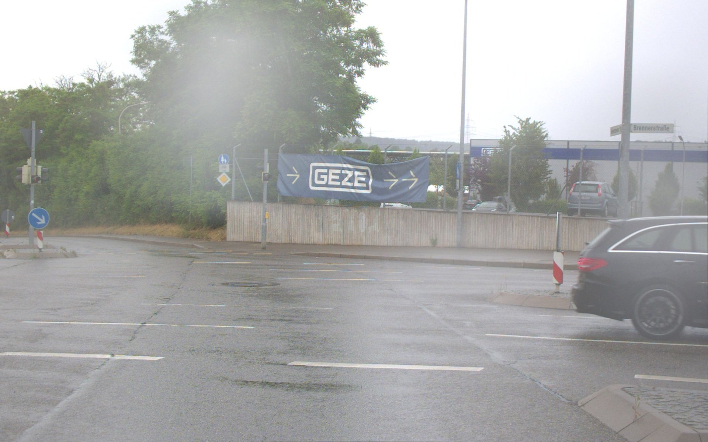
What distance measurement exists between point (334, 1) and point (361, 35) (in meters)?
3.22

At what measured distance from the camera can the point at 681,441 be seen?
7.57 m

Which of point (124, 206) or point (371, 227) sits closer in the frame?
point (371, 227)

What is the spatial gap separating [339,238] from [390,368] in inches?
1256

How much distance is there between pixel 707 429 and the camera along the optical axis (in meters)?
7.82

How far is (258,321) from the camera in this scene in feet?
53.3

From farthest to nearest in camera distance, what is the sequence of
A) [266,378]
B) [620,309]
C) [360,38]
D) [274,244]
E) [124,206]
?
[124,206]
[360,38]
[274,244]
[620,309]
[266,378]

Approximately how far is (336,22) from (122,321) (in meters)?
34.3

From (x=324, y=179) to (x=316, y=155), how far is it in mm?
921

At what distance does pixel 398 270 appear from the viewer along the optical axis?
29.0 m

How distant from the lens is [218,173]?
173 ft

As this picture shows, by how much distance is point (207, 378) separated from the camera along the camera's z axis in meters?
11.1

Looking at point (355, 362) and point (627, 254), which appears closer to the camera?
point (355, 362)

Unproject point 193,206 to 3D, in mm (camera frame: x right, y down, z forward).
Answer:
(-7445, -454, 59375)

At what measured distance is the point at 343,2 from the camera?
5059 centimetres

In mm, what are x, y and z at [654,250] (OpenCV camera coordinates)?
(3505, 392, 14605)

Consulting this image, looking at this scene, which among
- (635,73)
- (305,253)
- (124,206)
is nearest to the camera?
(635,73)

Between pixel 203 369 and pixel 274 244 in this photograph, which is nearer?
pixel 203 369

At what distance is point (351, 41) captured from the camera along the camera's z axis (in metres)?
50.0

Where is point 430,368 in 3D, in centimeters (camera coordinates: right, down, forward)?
(72, 138, 1153)

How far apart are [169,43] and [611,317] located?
46.2m

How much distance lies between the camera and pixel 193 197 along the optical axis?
192 ft

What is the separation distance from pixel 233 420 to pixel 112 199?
235 ft
